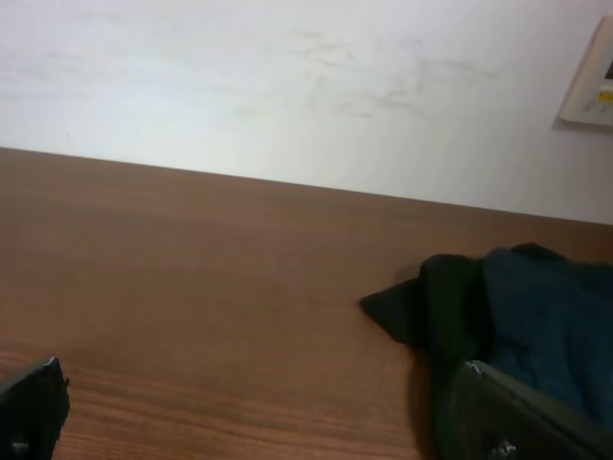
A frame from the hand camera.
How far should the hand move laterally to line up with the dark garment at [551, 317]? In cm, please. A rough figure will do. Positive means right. 22
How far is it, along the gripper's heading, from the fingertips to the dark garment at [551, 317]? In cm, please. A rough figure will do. 18
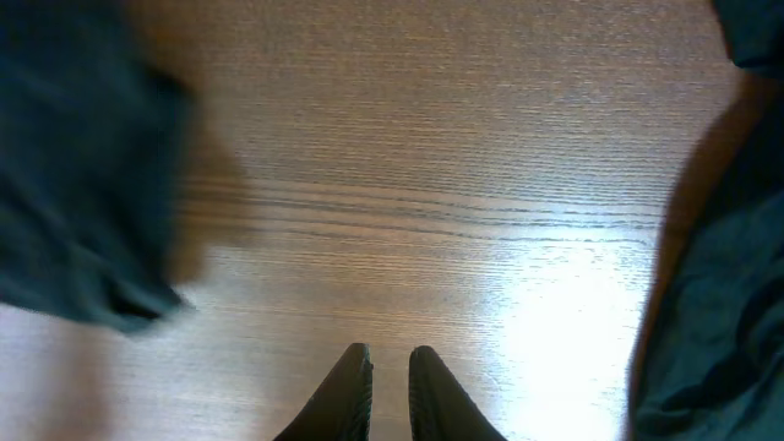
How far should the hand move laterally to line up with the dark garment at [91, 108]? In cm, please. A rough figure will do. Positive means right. -18
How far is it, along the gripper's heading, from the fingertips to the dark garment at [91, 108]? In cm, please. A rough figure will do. 17
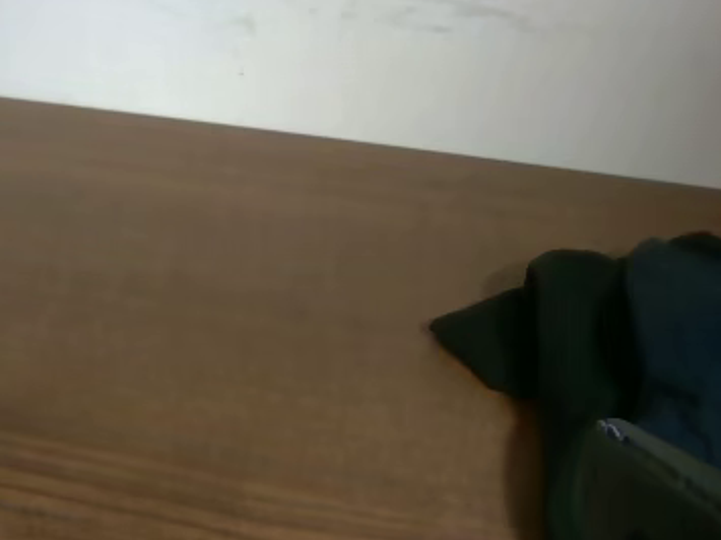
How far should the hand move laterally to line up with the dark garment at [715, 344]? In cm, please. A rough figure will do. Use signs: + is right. 21
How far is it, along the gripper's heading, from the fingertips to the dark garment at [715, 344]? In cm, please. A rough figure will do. 18
